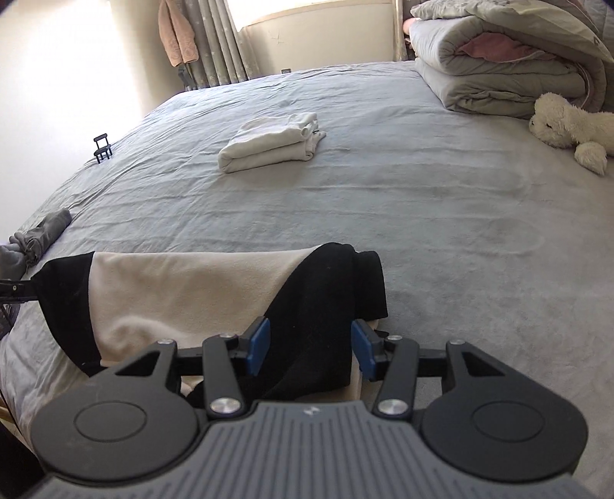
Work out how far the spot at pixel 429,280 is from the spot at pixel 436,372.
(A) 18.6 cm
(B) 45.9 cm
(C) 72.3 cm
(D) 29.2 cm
A
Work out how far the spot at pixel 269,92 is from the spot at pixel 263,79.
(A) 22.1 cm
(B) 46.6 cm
B
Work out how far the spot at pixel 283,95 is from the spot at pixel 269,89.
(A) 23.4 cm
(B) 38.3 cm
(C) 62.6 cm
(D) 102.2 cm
A
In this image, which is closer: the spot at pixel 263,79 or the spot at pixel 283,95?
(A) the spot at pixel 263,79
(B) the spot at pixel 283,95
B
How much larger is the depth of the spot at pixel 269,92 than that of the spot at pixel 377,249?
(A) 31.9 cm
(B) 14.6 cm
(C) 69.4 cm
C
